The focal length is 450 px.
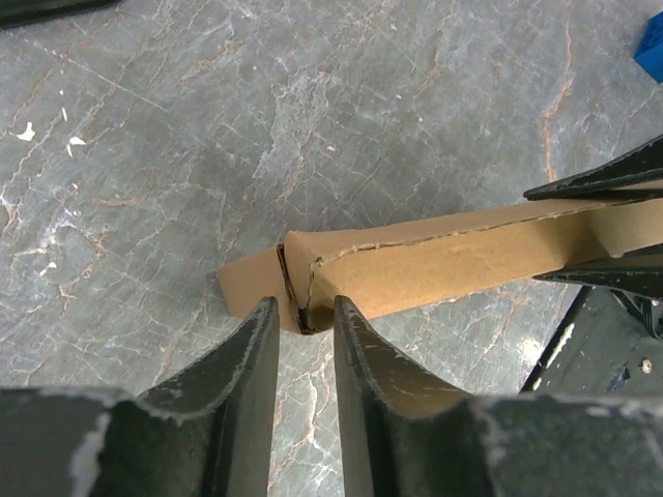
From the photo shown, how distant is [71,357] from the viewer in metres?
0.232

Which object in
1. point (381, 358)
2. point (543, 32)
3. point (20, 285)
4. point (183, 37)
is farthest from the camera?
point (543, 32)

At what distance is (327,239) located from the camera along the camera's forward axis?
0.159 m

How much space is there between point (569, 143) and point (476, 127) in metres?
0.100

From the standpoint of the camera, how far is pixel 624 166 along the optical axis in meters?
0.171

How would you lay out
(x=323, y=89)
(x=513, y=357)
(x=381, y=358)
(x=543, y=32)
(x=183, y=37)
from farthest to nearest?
1. (x=543, y=32)
2. (x=513, y=357)
3. (x=323, y=89)
4. (x=183, y=37)
5. (x=381, y=358)

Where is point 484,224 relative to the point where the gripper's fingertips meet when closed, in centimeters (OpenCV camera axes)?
(6.8, -2.8, 2.7)

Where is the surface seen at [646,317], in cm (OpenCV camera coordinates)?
(26.4, 5.8, 38.5)

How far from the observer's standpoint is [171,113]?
0.894 feet

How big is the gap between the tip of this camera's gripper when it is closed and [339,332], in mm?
22

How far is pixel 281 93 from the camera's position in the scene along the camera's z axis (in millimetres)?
302

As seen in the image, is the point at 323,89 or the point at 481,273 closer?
the point at 481,273

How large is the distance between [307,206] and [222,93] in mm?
91

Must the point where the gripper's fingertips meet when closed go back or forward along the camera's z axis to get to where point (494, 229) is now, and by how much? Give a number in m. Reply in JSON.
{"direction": "forward", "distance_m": 0.025}

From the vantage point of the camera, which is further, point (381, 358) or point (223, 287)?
point (223, 287)

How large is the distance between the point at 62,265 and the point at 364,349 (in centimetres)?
20.8

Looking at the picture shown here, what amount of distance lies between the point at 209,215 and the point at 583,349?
310mm

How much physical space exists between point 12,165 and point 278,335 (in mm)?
196

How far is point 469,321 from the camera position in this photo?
33.0 cm

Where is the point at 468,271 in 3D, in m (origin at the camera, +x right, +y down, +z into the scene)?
(0.052, 0.009, 0.173)

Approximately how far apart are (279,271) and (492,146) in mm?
261

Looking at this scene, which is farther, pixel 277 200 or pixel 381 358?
pixel 277 200

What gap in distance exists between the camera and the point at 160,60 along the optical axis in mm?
275

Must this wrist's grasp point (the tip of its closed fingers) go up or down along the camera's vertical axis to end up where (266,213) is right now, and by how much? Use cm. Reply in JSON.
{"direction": "up", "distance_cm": 4.1}

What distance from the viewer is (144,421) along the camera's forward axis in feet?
0.130

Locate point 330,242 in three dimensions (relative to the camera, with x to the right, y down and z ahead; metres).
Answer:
(0.000, -0.002, 0.156)

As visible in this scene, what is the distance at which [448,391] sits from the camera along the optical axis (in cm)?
7.5
